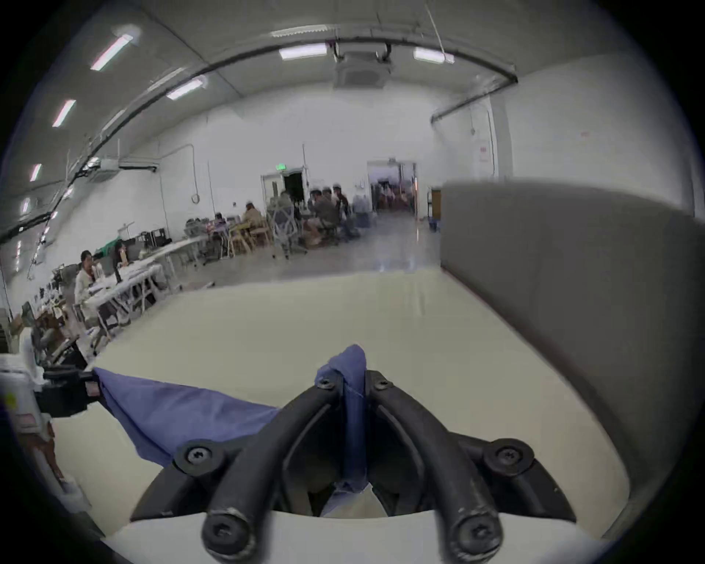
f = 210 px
Please estimate how far the surface at (x=362, y=189) lies from the surface at (x=249, y=303).
approx. 6.36 meters

So how far away from us is the surface at (x=362, y=189) in this picture?
approx. 6.43 meters

Give the depth of the surface at (x=249, y=303) relative to the camera.
approx. 0.98 meters

What's the depth to the surface at (x=255, y=252)?
approx. 4.47 meters

Depth reading at the surface at (x=216, y=242)?
approx. 4.35 meters

the depth at the surface at (x=527, y=321)?
approx. 0.52 meters

How much distance separates the camera from the surface at (x=381, y=149)?
approx. 5.94 meters

what is distance of the surface at (x=295, y=170) to the camera
approx. 5.94 meters

